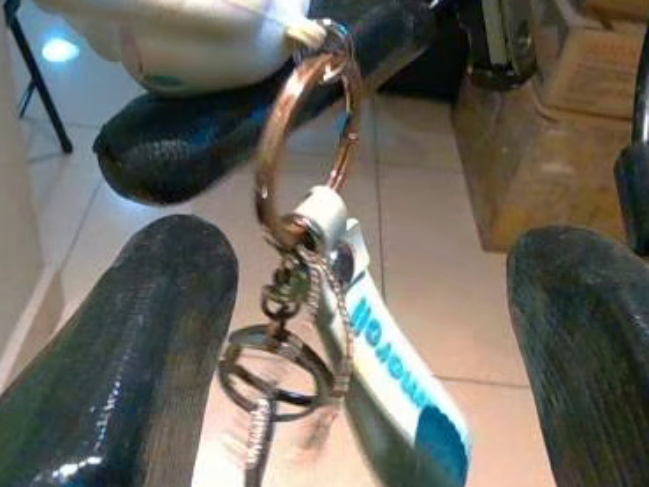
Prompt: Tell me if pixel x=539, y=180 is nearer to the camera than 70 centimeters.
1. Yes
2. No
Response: 2

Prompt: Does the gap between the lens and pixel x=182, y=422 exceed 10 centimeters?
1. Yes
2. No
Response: 2

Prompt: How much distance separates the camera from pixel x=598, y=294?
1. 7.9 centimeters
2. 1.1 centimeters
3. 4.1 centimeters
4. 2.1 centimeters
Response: 1

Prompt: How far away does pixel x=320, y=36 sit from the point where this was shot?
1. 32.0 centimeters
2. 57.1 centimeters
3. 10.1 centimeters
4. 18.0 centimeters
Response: 3

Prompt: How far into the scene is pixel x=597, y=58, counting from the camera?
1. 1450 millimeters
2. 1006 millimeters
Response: 2

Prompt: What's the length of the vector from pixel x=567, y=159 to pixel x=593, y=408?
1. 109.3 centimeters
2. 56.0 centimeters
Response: 1

